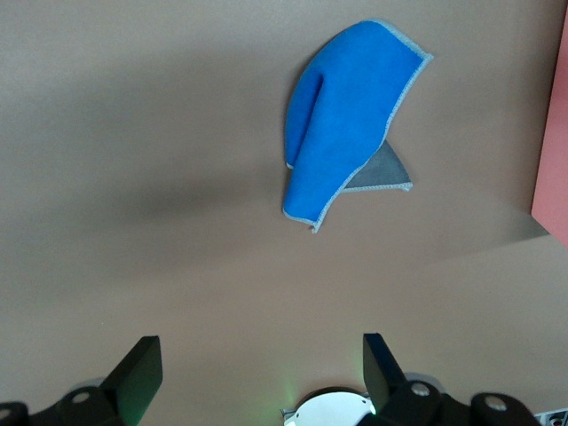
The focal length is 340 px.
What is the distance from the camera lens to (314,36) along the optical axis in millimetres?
328

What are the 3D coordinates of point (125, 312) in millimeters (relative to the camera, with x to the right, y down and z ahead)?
(-228, 140, 485)

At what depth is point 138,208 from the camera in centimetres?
40.4

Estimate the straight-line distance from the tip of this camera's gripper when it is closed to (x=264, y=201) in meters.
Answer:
0.260

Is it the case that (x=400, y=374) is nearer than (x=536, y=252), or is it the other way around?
(x=400, y=374)

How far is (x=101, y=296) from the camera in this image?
1.533 feet

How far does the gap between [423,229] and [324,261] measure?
0.450 feet

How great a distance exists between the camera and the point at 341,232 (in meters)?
0.443

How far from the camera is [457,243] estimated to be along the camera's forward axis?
46.7 centimetres

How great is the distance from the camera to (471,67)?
35.2 centimetres

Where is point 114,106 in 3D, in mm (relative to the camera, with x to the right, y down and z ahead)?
(-174, -110, 345)

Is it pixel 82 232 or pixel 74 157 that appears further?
pixel 82 232

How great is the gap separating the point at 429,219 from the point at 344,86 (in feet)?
0.718

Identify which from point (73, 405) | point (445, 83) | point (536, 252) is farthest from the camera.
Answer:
point (536, 252)

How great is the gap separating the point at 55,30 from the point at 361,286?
0.455m

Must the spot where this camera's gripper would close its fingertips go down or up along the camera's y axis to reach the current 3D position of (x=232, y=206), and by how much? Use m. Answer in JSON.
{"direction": "up", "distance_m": 0.069}

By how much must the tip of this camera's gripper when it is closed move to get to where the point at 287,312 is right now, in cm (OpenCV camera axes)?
(1.4, 8.6, 34.4)

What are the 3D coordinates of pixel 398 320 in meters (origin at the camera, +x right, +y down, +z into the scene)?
(0.175, 0.167, 0.535)

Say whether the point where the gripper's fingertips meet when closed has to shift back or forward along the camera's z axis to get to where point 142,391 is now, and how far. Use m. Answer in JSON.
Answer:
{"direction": "back", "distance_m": 0.034}

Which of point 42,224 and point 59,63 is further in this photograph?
point 42,224

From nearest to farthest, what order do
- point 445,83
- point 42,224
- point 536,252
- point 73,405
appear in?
point 73,405 < point 445,83 < point 42,224 < point 536,252

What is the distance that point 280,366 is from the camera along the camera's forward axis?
57.0 cm

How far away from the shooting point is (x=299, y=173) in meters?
0.373

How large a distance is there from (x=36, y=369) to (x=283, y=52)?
0.590m

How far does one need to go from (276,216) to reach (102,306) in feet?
0.921

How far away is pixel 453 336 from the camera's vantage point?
0.566 m

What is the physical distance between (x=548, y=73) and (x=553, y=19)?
0.166 feet
